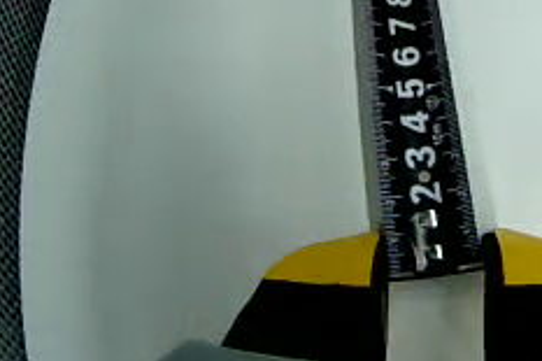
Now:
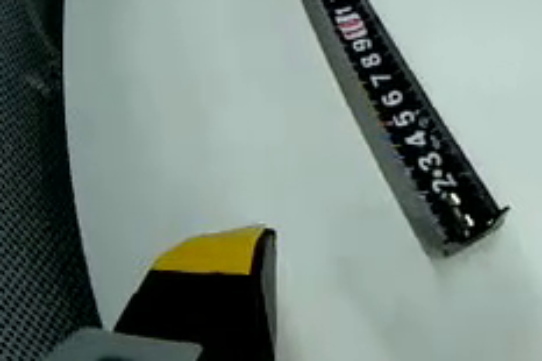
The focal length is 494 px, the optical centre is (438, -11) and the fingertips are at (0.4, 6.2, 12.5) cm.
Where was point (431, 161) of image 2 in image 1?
[422, 158]
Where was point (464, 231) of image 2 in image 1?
[423, 265]
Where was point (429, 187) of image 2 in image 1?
[404, 192]
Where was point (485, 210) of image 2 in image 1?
[461, 247]
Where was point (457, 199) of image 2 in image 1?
[434, 219]
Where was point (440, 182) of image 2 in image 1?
[422, 190]
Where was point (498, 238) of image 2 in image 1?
[470, 280]
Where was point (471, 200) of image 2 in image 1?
[451, 228]
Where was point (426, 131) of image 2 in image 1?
[432, 116]
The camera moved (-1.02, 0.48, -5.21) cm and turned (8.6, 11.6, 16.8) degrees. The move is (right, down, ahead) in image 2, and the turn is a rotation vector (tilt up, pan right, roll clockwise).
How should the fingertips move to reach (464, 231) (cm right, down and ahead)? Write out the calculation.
Match in image 1: (423, 265)
Lens distortion: significant, but it mostly cancels in the depth
With the camera's turn undone = (423, 265) rotated by (-8.6, -11.6, -16.8) degrees = (418, 382)
Parallax in y = 382 - 231 = 151 px
Pixels from centre = 382 - (-11) = 393 px
Depth = (focal length * move down - pixels from centre * move ahead) / parallax = (494 * 0.48 - 393 * (-5.21)) / 151 = (237.12 - (-2047.53)) / 151 = 2284.65 / 151 = 15.1 cm
Right of the camera ≈ 0.9 cm
Down from the camera ≈ 8.0 cm
From the fingertips = (right, down, depth) - fingertips = (0.9, 8.0, 15.1) - (0.4, 6.2, 12.5) = (0.5, 1.8, 2.6) cm
Between the fingers? no
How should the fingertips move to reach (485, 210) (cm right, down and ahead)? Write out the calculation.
Match in image 1: (461, 247)
Lens distortion: significant, but it mostly cancels in the depth
With the camera's turn undone = (461, 247) rotated by (-8.6, -11.6, -16.8) degrees = (452, 343)
Parallax in y = 343 - 210 = 133 px
Pixels from centre = 343 - (-11) = 354 px
Depth = (focal length * move down - pixels from centre * move ahead) / parallax = (494 * 0.48 - 354 * (-5.21)) / 133 = (237.12 - (-1844.34)) / 133 = 2081.46 / 133 = 15.7 cm
Right of the camera ≈ 1.6 cm
Down from the camera ≈ 7.5 cm
From the fingertips = (right, down, depth) - fingertips = (1.6, 7.5, 15.7) - (0.4, 6.2, 12.5) = (1.2, 1.3, 3.2) cm
Between the fingers? no
